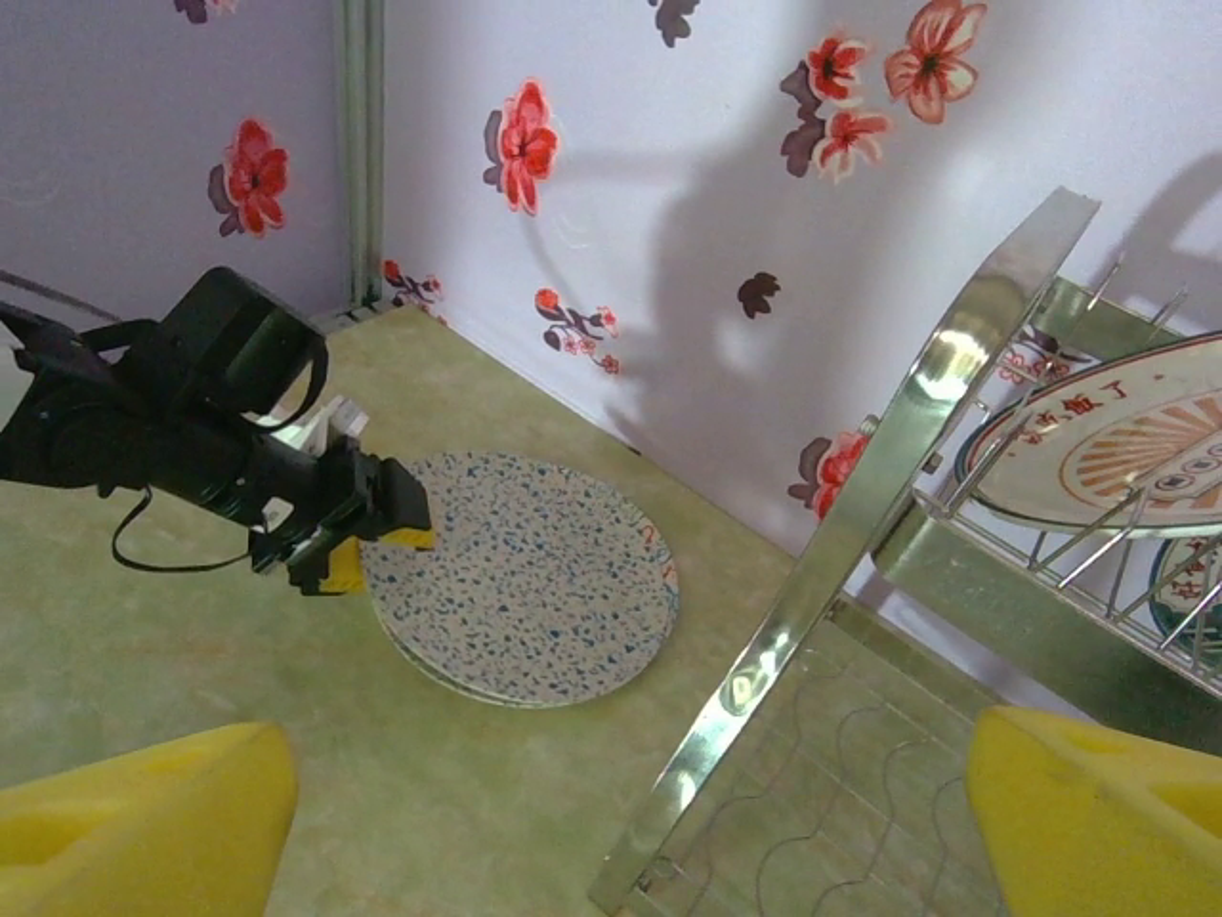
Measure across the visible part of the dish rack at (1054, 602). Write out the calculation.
Physical size: about 12.8 cm
Edge pixels: (813, 535), (1155, 738)
Size in the image = sqrt((1155 - 813)^2 + (738 - 535)^2) = 398 px
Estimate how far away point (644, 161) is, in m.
0.620
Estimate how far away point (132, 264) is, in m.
0.684
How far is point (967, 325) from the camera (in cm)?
23.8
